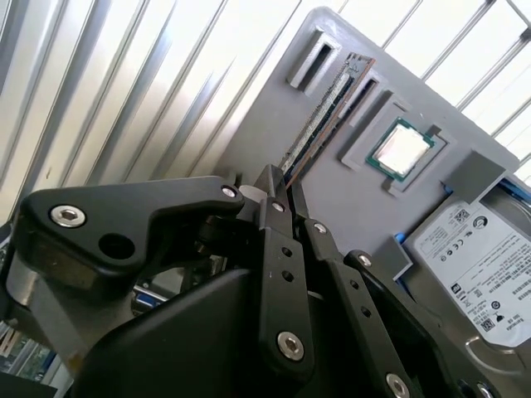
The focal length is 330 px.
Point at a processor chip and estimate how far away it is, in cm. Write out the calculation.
Pixel: (402, 147)
Endpoints: (385, 171), (416, 130)
Size in pixels = sqrt((416 - 385)**2 + (171 - 130)**2) = 51 px
True size ~ 3.5 cm
Depth = focal length * true size / size in pixels = 330 * 3.5 / 51 = 22.6 cm
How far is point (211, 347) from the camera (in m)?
0.063
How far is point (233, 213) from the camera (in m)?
0.107
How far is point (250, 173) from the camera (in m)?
0.250
